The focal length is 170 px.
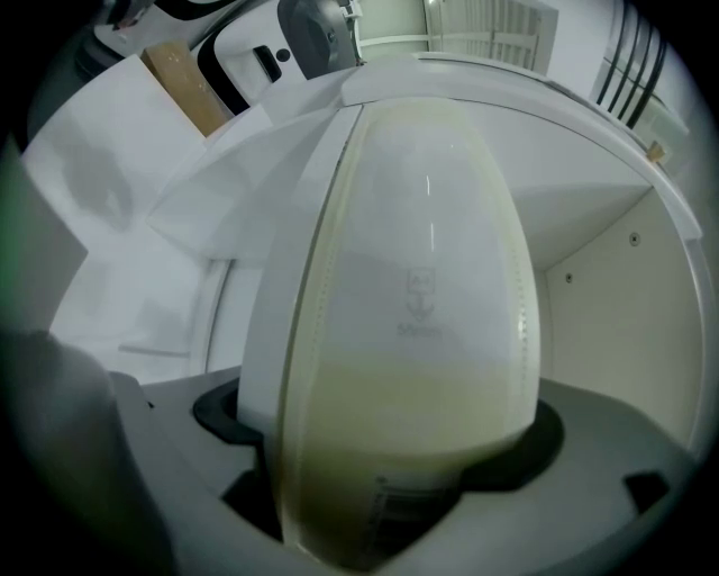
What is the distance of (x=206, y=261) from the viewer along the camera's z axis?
0.404m

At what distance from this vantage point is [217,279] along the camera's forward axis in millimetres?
400

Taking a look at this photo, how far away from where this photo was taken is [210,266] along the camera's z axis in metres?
0.414

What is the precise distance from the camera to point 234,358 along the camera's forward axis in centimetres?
35.2
